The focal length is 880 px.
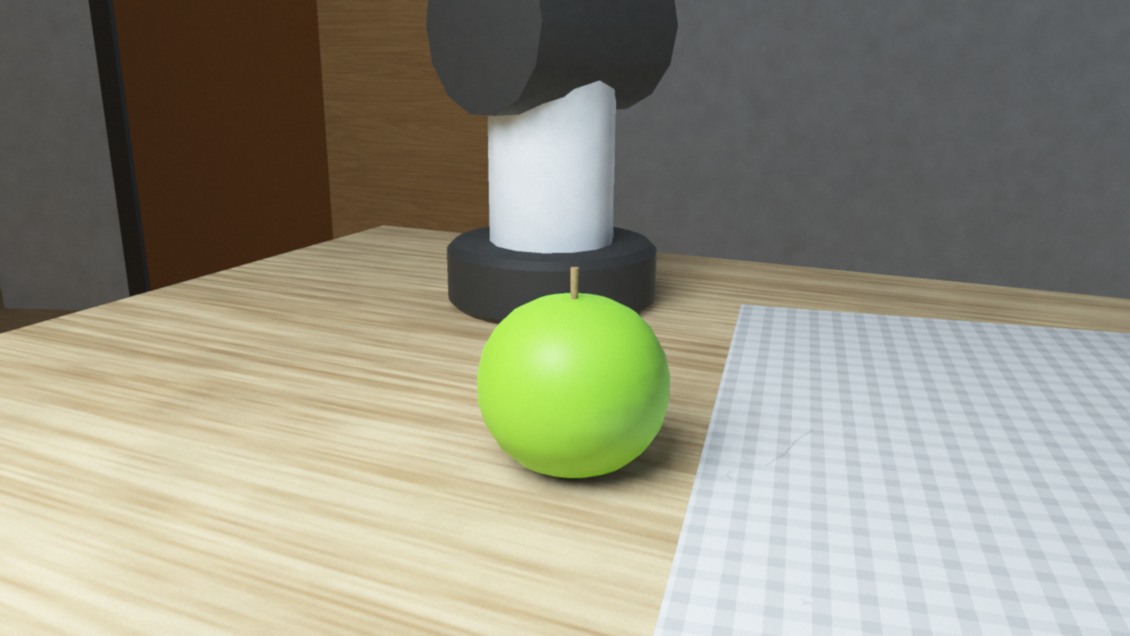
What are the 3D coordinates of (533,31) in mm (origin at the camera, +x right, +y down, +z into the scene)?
(-14, -131, 402)

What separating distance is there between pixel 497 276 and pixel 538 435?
189 mm

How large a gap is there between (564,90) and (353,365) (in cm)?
16.7

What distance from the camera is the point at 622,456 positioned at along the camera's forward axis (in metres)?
0.28

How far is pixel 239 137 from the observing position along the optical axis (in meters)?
1.76

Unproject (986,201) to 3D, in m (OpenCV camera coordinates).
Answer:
(1.222, -0.338, 2.558)

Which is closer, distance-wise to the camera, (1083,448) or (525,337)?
(525,337)

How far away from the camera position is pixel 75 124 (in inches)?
106.46

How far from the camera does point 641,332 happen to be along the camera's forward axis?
0.28 metres

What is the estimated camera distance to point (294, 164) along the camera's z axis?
172.1cm

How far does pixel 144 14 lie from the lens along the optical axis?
177.7 centimetres

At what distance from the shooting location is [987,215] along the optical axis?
2570 millimetres

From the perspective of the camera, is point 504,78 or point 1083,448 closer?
point 1083,448

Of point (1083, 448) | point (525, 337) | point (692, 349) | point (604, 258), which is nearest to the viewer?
point (525, 337)

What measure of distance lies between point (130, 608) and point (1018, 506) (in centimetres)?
25.6

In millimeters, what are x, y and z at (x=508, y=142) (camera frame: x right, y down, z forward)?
(-29, -90, 451)

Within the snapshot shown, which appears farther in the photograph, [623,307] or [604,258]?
[604,258]

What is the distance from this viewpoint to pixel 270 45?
5.480ft

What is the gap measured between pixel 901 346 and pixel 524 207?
0.20m

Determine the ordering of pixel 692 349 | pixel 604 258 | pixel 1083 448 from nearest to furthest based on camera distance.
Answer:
pixel 1083 448 → pixel 692 349 → pixel 604 258

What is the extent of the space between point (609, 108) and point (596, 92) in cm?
1.5

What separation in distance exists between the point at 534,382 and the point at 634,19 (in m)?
0.25

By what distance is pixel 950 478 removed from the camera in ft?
0.96
